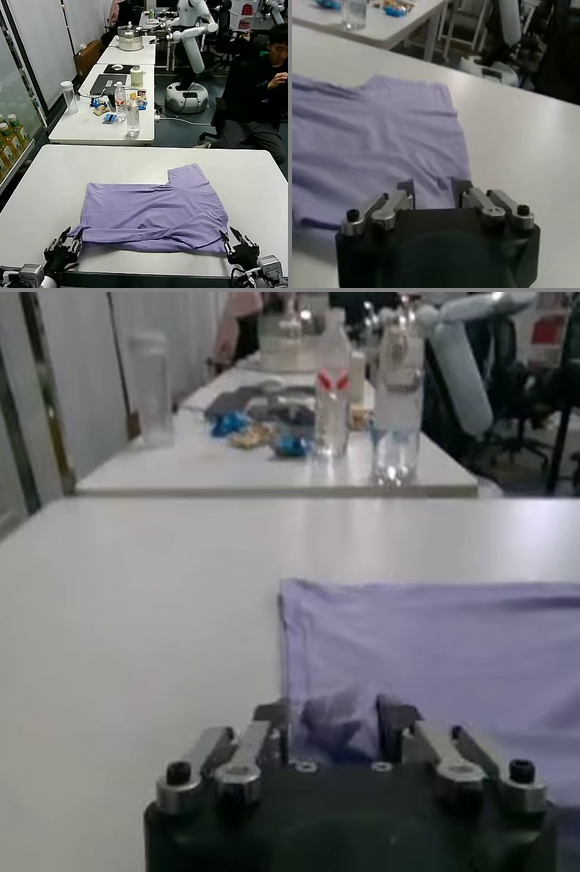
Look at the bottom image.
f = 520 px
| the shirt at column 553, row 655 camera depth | 0.37 metres. |
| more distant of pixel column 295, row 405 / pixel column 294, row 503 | Pixel column 295, row 405. |
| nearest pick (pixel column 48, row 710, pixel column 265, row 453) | Pixel column 48, row 710. |
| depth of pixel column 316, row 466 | 0.84 metres. |
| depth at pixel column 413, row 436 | 0.75 metres. |
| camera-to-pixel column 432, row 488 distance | 0.74 metres. |
